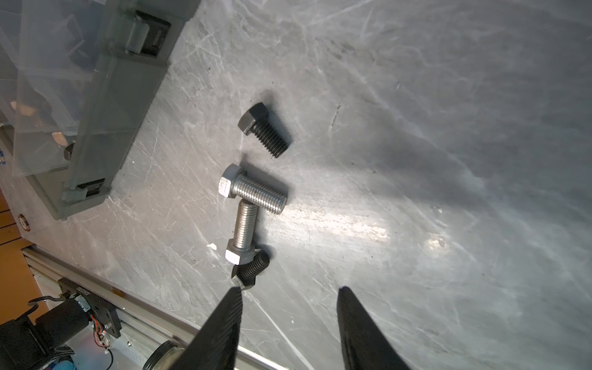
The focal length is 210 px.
Robot self-check: advance 2 inches in gripper direction; still short of the silver screw @ column 237, row 184? (Y/N)
=> Y
I need to center on the silver screw @ column 237, row 184. Shift left or right?
=> left
